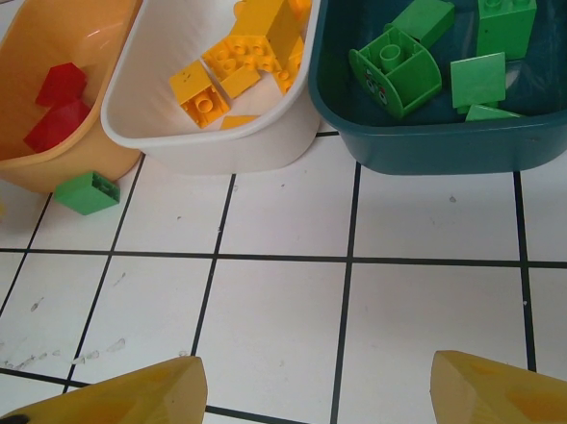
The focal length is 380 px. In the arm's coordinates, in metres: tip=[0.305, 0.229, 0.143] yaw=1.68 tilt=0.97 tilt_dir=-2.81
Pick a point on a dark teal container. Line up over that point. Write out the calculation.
Dark teal container: at (563, 82)
Going straight down, the gripper lands at: (390, 402)
Gap right in the image ≈ 0.131 m
Gap up in the image ≈ 0.182 m
Image right, in the arm's axes = (cos(yaw), sin(yaw)) = (cos(1.68), sin(1.68)) = (-0.109, 0.994)
Image up, in the arm's axes = (-sin(yaw), cos(yaw)) = (-0.994, -0.109)
Move = gap right × image right + gap up × image up = 0.131 × (-0.109, 0.994) + 0.182 × (-0.994, -0.109) = (-0.195, 0.110) m
Target = tip + move = (0.305, 0.229) + (-0.195, 0.110) = (0.110, 0.339) m
Distance to move = √((-0.195)² + 0.110²) = 0.224 m
Lined up before the move (within 0.02 m)? 0.224 ≥ 0.02, so no
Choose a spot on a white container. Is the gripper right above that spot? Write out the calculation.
White container: at (174, 31)
Going straight down, the gripper lands at: (390, 402)
Gap right in the image ≈ -0.154 m
Gap up in the image ≈ 0.312 m
Image right, in the arm's axes = (cos(yaw), sin(yaw)) = (cos(1.68), sin(1.68)) = (-0.109, 0.994)
Image up, in the arm's axes = (-sin(yaw), cos(yaw)) = (-0.994, -0.109)
Move = gap right × image right + gap up × image up = -0.154 × (-0.109, 0.994) + 0.312 × (-0.994, -0.109) = (-0.293, -0.187) m
Target = tip + move = (0.305, 0.229) + (-0.293, -0.187) = (0.012, 0.042) m
Distance to move = √((-0.293)² + (-0.187)²) = 0.348 m
Lined up (within 0.02 m)? 0.348 ≥ 0.02, so no
